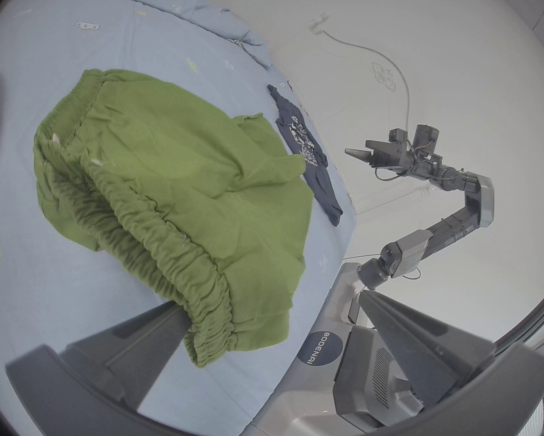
<question>Which of the surface at 307,344 and the surface at 162,160 is at the front, depth-wise? Answer in a sentence.</question>
<answer>The surface at 162,160 is in front.</answer>
<question>How far away from the viewer does the surface at 135,287 sit? Measure in cm. Tell me briefly.</question>
<answer>11.9 centimeters from the camera.</answer>
<question>The surface at 242,102 from the surface at 135,287, distance? Measure in cm. Tell me briefly.</question>
<answer>About 44.8 centimeters.</answer>
<question>Range to the surface at 196,86? Measure in cm. Answer in a sentence.</question>
<answer>The depth is 26.5 centimeters.</answer>
<question>Depth reading at the surface at 375,283? Measure in cm. Tell me briefly.</question>
<answer>Somewhere near 43.3 centimeters.</answer>
<question>Next, the distance between the surface at 375,283 and the surface at 162,160. Measure in cm. Tell me briefly.</question>
<answer>Looks like 55.7 centimeters.</answer>
<question>What depth does the camera see the surface at 242,102 at? Measure in cm. Tell me briefly.</question>
<answer>38.7 centimeters.</answer>
